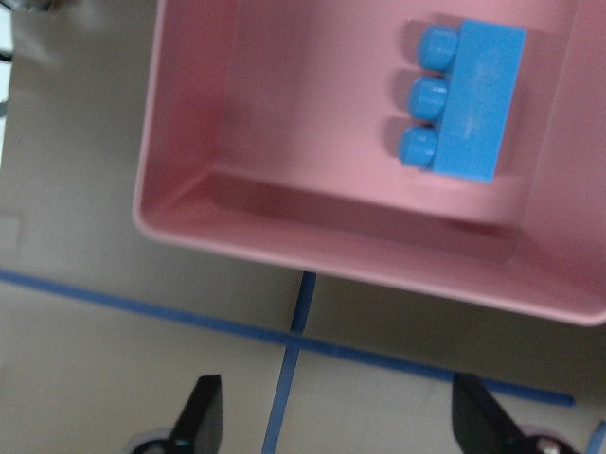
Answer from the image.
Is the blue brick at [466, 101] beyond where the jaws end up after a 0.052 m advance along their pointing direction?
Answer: yes
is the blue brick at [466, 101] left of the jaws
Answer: no
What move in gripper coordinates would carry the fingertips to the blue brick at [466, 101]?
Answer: right 0.084 m, up 0.122 m, forward 0.120 m
